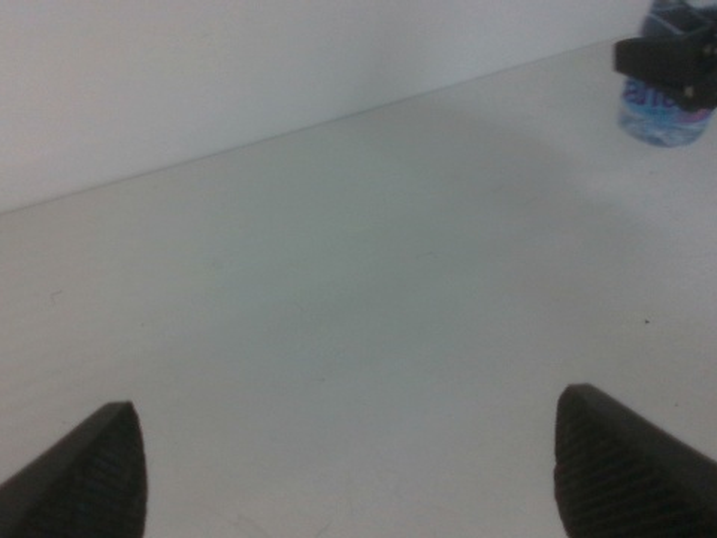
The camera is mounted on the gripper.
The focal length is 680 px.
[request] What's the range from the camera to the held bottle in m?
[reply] 0.481
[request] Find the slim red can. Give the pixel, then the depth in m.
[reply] Slim red can not found.
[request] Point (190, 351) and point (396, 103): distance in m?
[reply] 0.374
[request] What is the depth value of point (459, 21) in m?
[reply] 0.673
